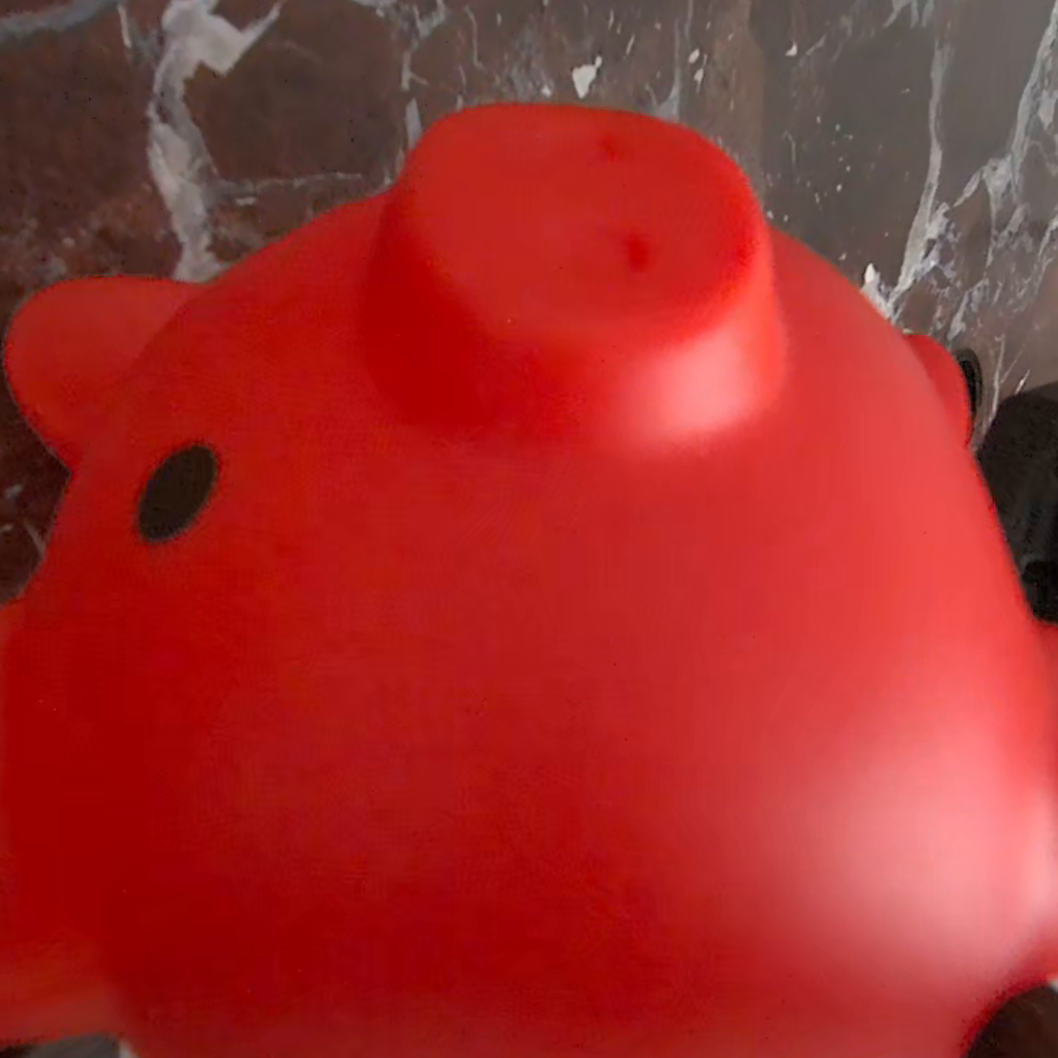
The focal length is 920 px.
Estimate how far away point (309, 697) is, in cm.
6.3
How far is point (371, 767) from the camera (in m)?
0.062
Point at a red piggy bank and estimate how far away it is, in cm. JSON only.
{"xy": [518, 760], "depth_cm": 6.2}
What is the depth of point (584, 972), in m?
0.062
